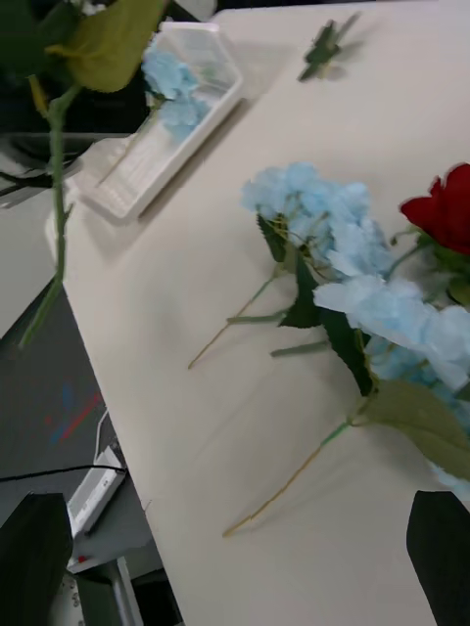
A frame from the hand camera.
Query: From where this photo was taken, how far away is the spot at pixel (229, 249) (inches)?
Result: 21.4 in
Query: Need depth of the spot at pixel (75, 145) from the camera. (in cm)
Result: 28.6 cm
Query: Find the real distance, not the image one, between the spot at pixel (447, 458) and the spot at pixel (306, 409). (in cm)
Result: 13.8 cm
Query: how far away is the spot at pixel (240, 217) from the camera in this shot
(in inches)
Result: 22.0 in
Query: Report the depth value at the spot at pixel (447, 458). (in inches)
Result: 10.1 in
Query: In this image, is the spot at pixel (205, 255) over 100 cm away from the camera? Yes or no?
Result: no
